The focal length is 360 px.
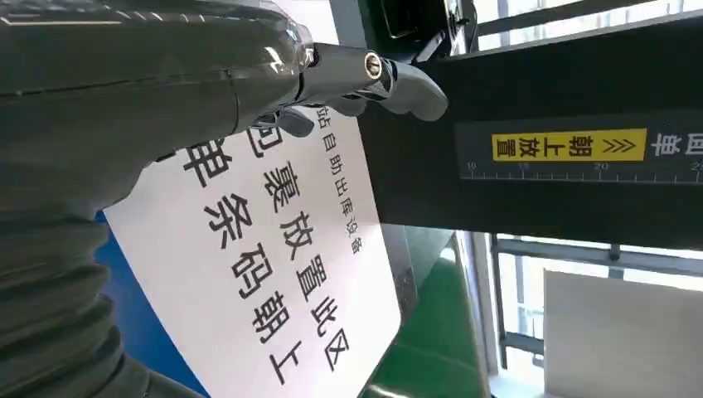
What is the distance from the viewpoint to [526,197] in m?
0.264

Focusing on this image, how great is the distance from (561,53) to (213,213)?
0.227 meters

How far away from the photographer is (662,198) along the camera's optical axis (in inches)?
8.61

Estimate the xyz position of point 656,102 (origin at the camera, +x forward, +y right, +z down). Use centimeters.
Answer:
(20.0, 17.2, -5.6)

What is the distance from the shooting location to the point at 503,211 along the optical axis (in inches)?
10.93

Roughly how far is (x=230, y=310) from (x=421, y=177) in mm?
181

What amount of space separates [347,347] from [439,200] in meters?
0.154

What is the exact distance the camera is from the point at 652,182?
218 millimetres

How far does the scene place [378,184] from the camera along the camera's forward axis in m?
0.335

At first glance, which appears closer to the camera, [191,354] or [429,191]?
[191,354]

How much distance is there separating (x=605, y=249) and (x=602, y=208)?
3.193m

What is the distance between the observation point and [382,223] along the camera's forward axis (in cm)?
35.7

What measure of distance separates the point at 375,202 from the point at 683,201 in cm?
22.1

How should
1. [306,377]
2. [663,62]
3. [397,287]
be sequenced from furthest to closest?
[397,287]
[306,377]
[663,62]

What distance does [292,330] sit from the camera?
0.860ft

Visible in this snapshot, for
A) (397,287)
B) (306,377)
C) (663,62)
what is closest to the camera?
(663,62)

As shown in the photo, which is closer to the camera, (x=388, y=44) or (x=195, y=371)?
(x=195, y=371)

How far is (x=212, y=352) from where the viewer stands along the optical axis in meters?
0.211

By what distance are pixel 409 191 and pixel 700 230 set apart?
19.3 centimetres

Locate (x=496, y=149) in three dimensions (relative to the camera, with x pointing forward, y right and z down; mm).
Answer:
(259, 106, -37)

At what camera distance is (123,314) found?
17.1 cm

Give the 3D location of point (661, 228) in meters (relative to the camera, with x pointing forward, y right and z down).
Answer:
(0.226, 0.198, 0.017)
